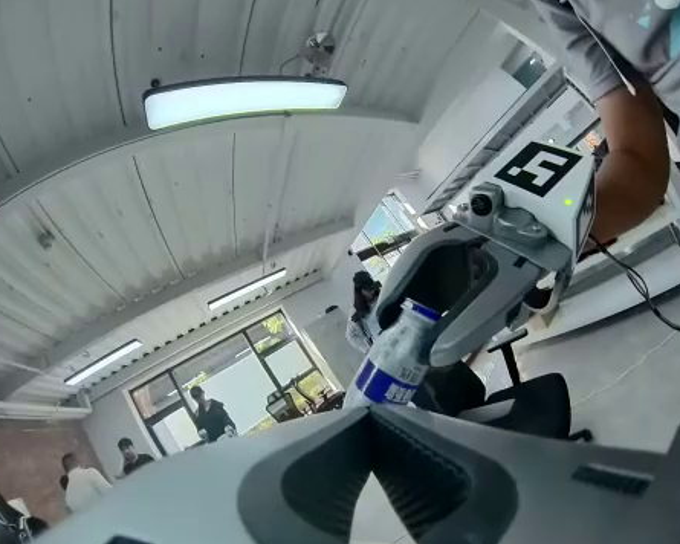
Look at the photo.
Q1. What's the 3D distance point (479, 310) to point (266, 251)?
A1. About 3.46 m.

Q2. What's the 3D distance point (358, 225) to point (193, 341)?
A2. About 3.93 m.

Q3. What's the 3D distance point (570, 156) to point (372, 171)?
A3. About 3.68 m.

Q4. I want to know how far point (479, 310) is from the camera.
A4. About 0.14 m.

